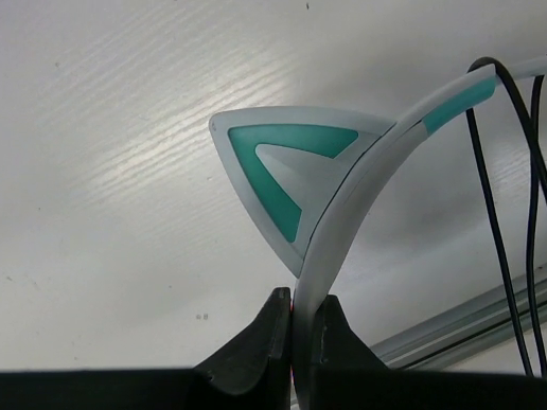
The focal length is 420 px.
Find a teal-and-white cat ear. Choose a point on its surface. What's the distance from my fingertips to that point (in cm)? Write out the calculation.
Where the fingertips would meet: at (307, 300), depth: about 14.9 cm
Teal-and-white cat ear: at (287, 157), depth: about 11.9 cm
Forward = object depth - fingertip depth = 11.9 - 14.9 = -3.0 cm
Right of the fingertips: about -0.4 cm
Down from the fingertips: about -4.4 cm
Distance = sqrt(forward^2 + right^2 + down^2) = sqrt((-3.0)^2 + (-0.4)^2 + (-4.4)^2) = 5.3 cm
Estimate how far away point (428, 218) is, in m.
0.282
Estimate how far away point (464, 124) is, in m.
0.259
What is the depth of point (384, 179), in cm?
12.1
